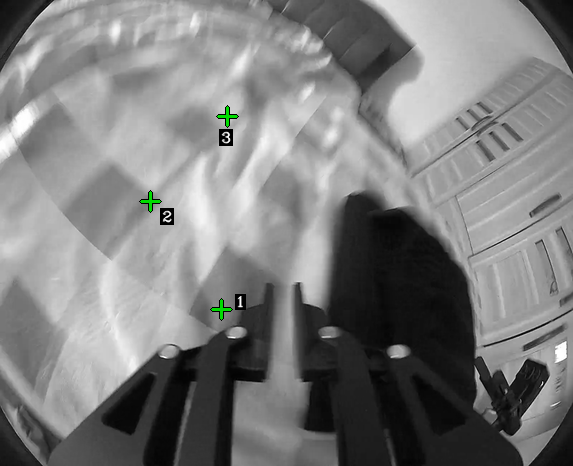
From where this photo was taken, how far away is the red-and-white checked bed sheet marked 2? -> approx. 0.128 meters
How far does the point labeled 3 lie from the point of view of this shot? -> approx. 0.200 meters
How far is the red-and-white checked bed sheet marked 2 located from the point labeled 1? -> approx. 0.085 meters
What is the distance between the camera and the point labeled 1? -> approx. 0.128 meters
